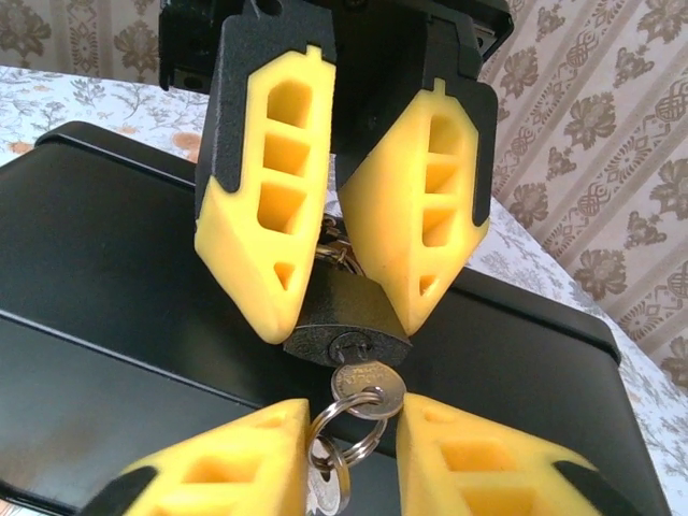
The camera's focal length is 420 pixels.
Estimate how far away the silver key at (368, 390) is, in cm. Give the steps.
Physical span ≈ 1.6 cm
Opposite edges: (332, 390), (405, 390)
Span in the image = 405 - 332 = 73 px
Distance from the camera = focal length · physical span / span in the image = 420 · 1.6 / 73 = 9.2 cm
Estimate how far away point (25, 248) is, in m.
0.118
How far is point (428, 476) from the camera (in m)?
0.061
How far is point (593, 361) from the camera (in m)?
0.162
